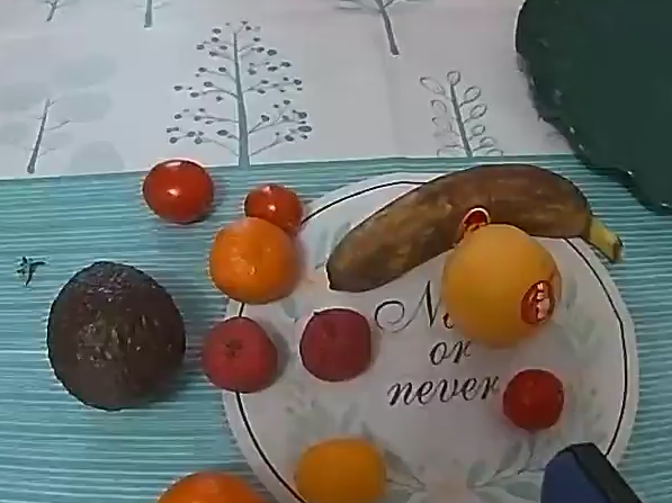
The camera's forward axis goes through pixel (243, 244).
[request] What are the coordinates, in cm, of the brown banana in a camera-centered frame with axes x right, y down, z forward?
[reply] (10.3, -1.8, 32.1)
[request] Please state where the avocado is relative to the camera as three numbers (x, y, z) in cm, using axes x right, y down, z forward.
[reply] (-5.2, 3.2, 27.4)
